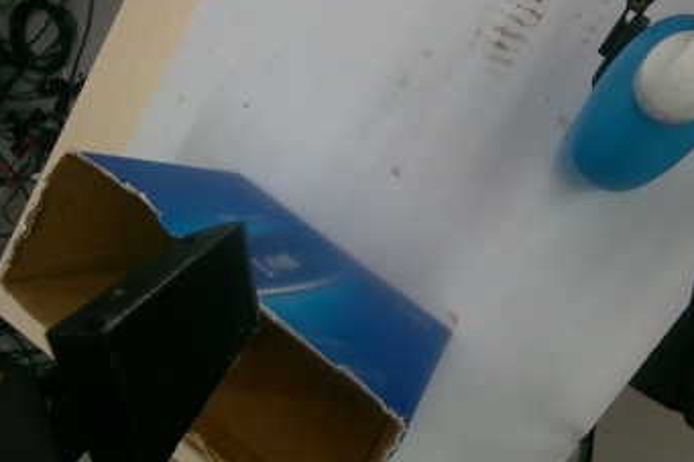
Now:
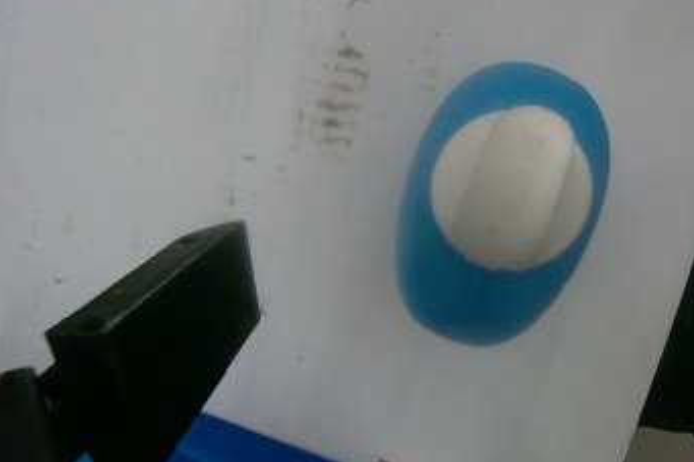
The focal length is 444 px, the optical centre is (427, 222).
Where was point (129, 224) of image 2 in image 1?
[315, 78]
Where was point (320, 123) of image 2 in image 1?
[492, 43]
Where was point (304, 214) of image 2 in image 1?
[455, 108]
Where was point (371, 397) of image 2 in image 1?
[460, 263]
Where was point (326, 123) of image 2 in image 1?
[497, 44]
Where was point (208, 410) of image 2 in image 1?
[329, 237]
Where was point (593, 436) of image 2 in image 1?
[622, 342]
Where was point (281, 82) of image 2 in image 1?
[472, 3]
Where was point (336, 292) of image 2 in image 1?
[461, 174]
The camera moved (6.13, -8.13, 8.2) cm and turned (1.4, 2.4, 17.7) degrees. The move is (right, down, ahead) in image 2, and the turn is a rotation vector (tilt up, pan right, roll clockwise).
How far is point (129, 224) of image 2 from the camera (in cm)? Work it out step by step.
Same point in image 1: (315, 78)
Lens distortion: small
With the camera's turn undone = (315, 78) rotated by (-1.4, -2.4, -17.7) degrees = (259, 132)
Parallax in x = 259 - 129 = 130 px
Pixels from centre = 259 - 427 = -168 px
Depth = (focal length × move right - pixels from centre × move ahead) / parallax = (444 × 6.13 - (-168) × 8.2) / 130 = (2721.72 - (-1377.6)) / 130 = 4099.32 / 130 = 31.5 cm
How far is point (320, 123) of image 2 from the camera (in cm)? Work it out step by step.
Same point in image 1: (492, 43)
Lens distortion: small
With the camera's turn undone = (492, 43) rotated by (-1.4, -2.4, -17.7) degrees = (418, 48)
Parallax in x = 418 - 320 = 98 px
Pixels from centre = 418 - 427 = -9 px
Depth = (focal length × move right - pixels from centre × move ahead) / parallax = (444 × 6.13 - (-9) × 8.2) / 98 = (2721.72 - (-73.8)) / 98 = 2795.52 / 98 = 28.5 cm
